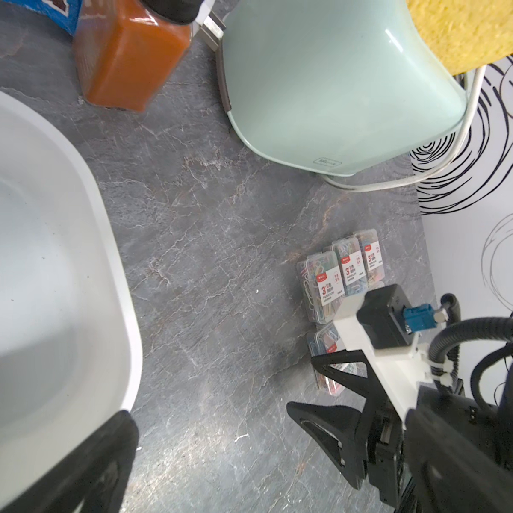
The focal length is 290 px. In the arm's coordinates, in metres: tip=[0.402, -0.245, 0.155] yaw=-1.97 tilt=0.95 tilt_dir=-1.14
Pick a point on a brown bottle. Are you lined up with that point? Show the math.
Brown bottle: pixel (129, 45)
Where the gripper would land if it went straight down: (127, 366)
Gap right in the picture ≈ -0.034 m
Gap up in the picture ≈ 0.166 m
Picture right, in the arm's axes = (cos(yaw), sin(yaw)) = (cos(-1.97), sin(-1.97)) = (-0.389, -0.921)
Picture up, in the arm's axes = (-sin(yaw), cos(yaw)) = (0.921, -0.389)
Move = gap right * picture right + gap up * picture up = -0.034 * (-0.389, -0.921) + 0.166 * (0.921, -0.389) = (0.166, -0.033) m
New position = tip + move = (0.402, -0.245) + (0.166, -0.033) = (0.568, -0.278) m
Distance to move = sqrt(0.166^2 + (-0.033)^2) = 0.169 m
Lined up (within 0.02 m)? 0.169 >= 0.02, so no
